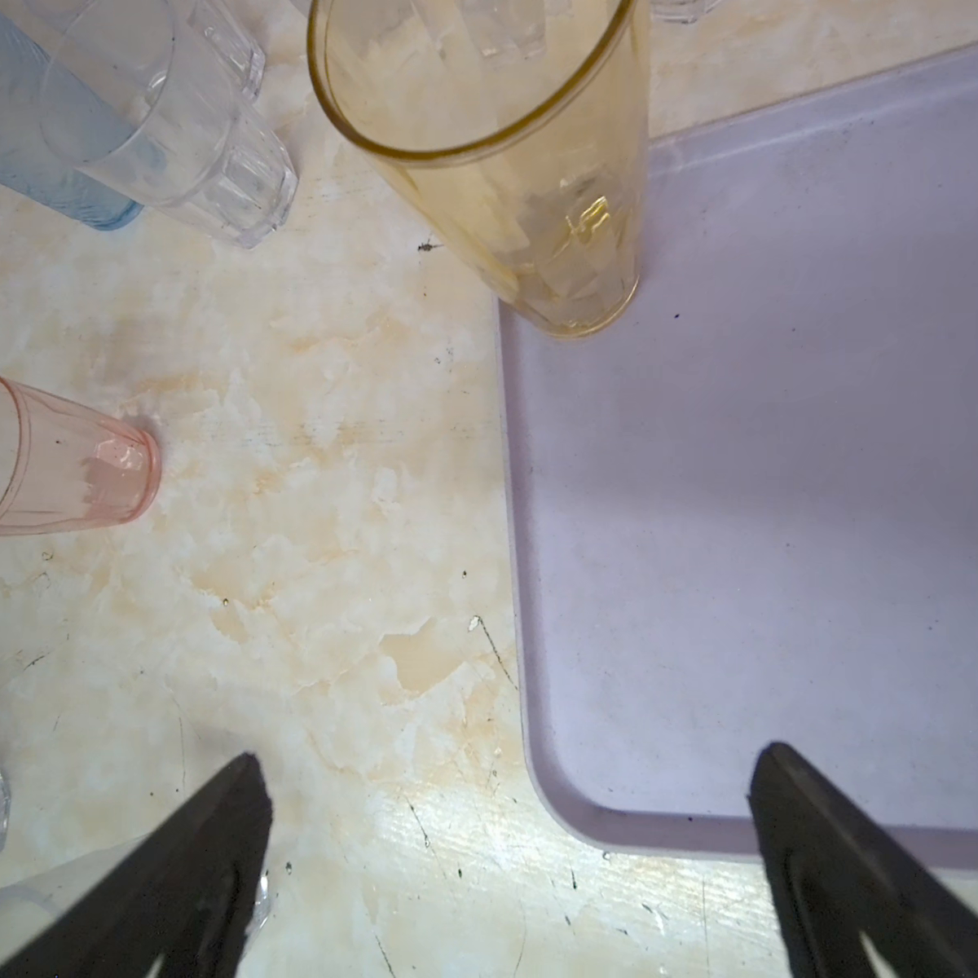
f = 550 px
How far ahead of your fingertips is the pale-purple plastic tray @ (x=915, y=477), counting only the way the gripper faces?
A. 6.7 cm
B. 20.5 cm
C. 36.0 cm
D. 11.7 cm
D

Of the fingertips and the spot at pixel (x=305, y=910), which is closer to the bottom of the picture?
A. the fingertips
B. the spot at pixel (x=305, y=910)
B

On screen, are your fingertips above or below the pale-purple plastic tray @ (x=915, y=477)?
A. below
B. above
A

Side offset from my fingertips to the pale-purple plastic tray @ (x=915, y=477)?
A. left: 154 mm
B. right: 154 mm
B

